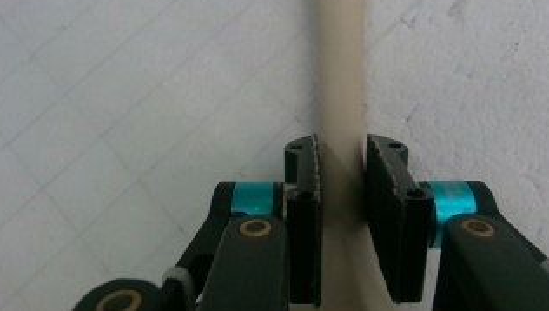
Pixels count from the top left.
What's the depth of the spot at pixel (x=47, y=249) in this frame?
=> Roughly 11.8 cm.
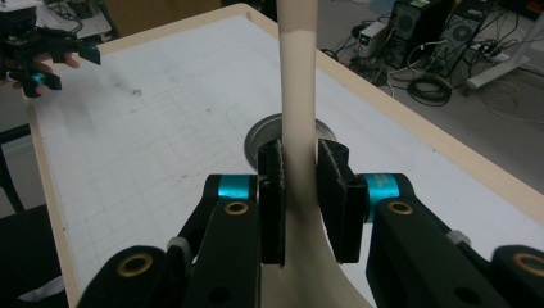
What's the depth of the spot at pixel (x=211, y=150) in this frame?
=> Roughly 44.0 cm.
